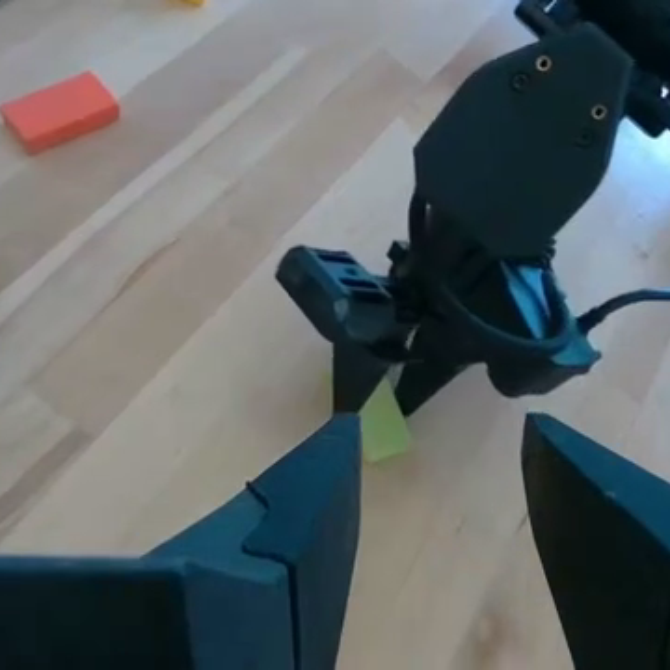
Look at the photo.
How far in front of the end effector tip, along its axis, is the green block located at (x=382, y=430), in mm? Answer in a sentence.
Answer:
The remaining forward travel before the fingers are even with the green block located at (x=382, y=430) is 237 mm.
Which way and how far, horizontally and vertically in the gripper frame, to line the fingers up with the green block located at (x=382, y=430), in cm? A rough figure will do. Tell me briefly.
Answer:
It's 1 cm to the left and 12 cm down.
